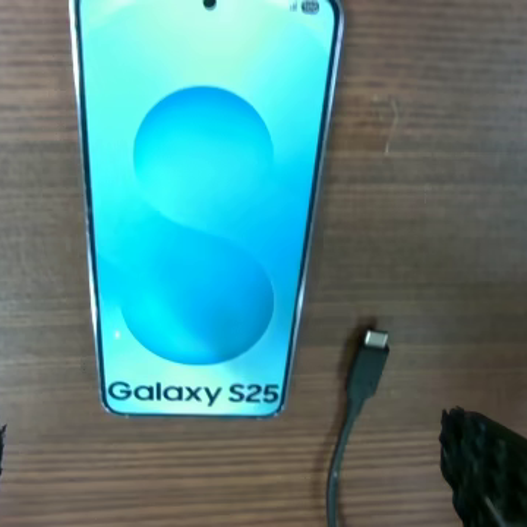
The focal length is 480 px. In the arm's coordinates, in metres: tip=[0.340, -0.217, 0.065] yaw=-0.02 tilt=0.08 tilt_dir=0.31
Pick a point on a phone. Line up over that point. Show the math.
Phone: at (205, 73)
Spot straight below the gripper: (212, 283)
Error right in the image ≈ -0.002 m
Error up in the image ≈ 0.064 m
Image right, in the arm's axes = (cos(yaw), sin(yaw)) = (cos(-0.02), sin(-0.02)) = (1.000, -0.020)
Image up, in the arm's axes = (-sin(yaw), cos(yaw)) = (0.020, 1.000)
Move = error right * image right + error up * image up = -0.002 * (1.000, -0.020) + 0.064 * (0.020, 1.000) = (-0.001, 0.064) m
Goal = tip + move = (0.340, -0.217) + (-0.001, 0.064) = (0.339, -0.153) m
Length of the move = sqrt((-0.001)^2 + 0.064^2) = 0.064 m
Lined up to begin with (within 0.02 m)? 0.064 >= 0.02, so no
